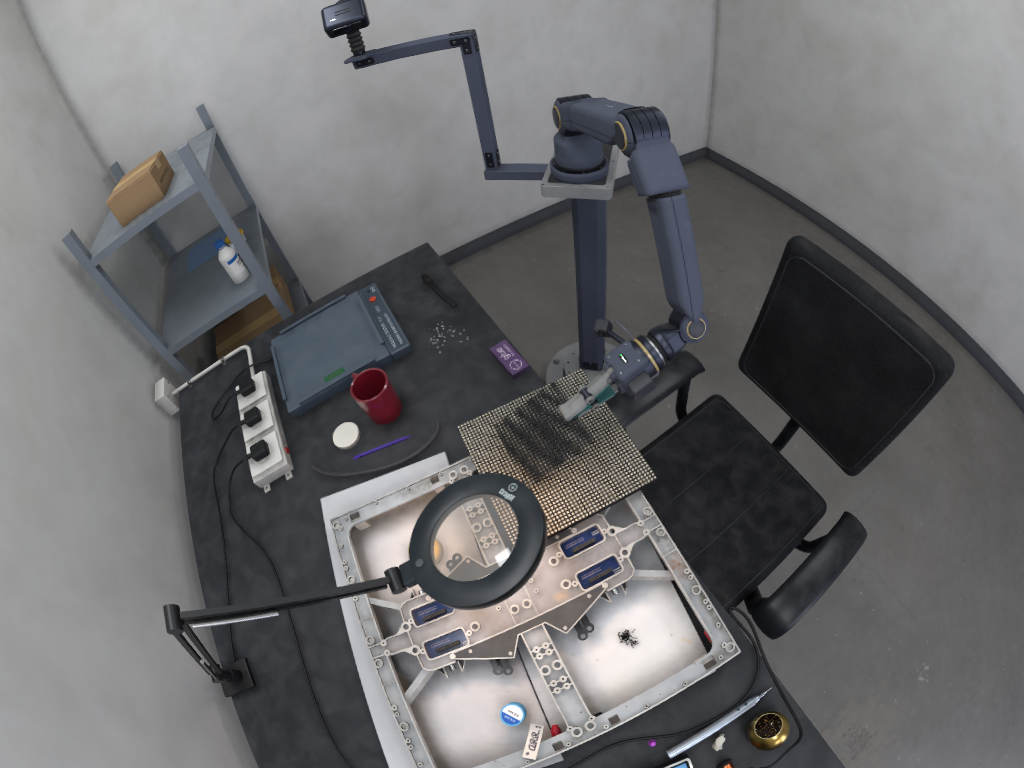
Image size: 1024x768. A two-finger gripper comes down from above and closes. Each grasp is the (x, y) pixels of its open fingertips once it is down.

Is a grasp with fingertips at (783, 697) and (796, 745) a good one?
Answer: No

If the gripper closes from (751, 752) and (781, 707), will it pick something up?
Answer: Yes

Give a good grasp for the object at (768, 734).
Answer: [[755, 754], [777, 705]]

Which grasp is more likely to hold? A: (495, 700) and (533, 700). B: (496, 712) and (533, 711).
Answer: B

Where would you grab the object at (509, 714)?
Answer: [[502, 700], [526, 725]]

